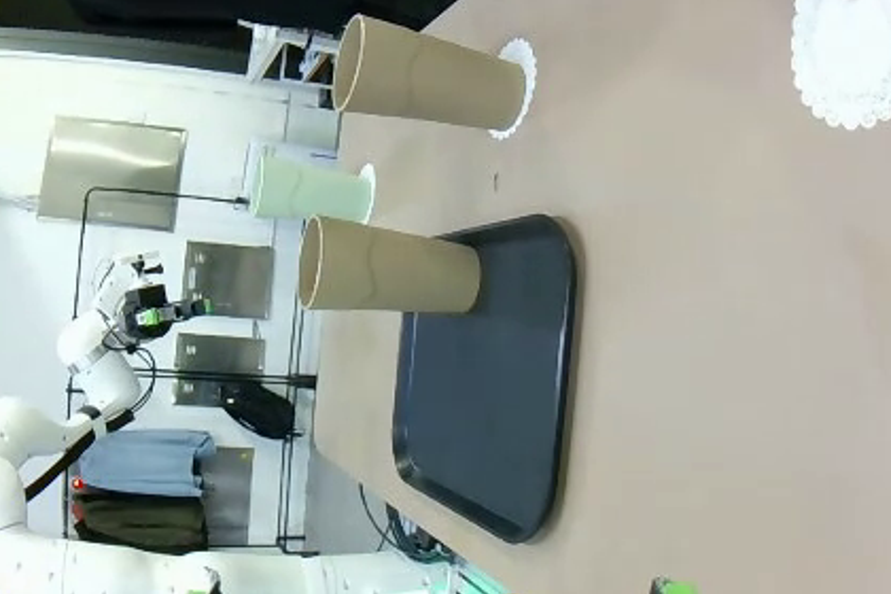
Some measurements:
### To slide the brown cup at (355, 264) toward the small white scalloped paper doily at (853, 45), which way should I push it, left or right, from the camera's view?
right

### If the image were flipped top-to-bottom, would the brown cup at (355, 264) lie to the left or right of the small white scalloped paper doily at (853, 45)?
left

### In the OpenGL convention, where the camera looks down the negative z axis, which object has the more negative z value, the small white scalloped paper doily at (853, 45) or the brown cup at (355, 264)?
the brown cup

